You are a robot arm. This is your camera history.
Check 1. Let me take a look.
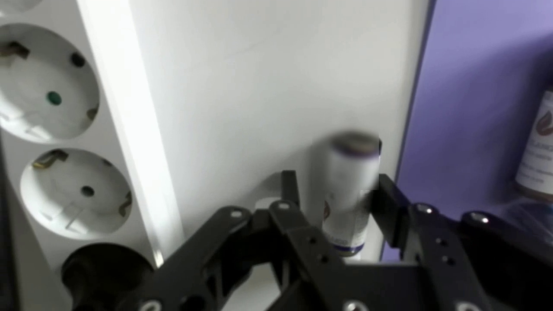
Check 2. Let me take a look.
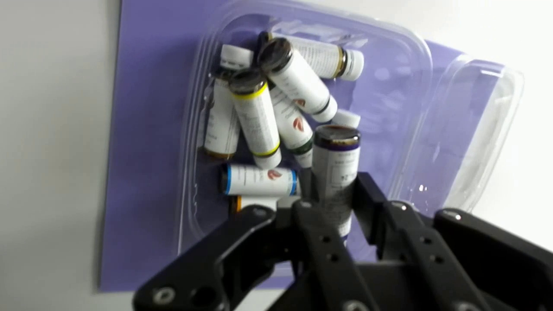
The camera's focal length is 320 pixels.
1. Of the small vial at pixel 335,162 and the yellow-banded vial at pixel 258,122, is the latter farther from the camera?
Yes
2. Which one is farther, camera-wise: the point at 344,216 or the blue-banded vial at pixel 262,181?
The blue-banded vial at pixel 262,181
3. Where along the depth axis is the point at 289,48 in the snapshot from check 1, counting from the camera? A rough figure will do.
About 6 inches
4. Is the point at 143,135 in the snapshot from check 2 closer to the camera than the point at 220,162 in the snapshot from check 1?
No
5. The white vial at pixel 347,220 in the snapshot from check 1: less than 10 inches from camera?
Yes
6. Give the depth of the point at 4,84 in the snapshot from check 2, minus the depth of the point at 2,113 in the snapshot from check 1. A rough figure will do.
3 inches
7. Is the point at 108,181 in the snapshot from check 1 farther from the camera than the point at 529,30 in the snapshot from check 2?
No
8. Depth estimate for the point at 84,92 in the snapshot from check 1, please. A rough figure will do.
About 5 inches
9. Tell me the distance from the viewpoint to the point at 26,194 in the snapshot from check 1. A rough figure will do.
About 5 inches
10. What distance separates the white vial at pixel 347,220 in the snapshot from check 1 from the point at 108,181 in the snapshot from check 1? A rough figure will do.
About 5 inches
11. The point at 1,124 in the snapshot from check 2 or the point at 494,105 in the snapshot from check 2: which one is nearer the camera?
The point at 1,124 in the snapshot from check 2
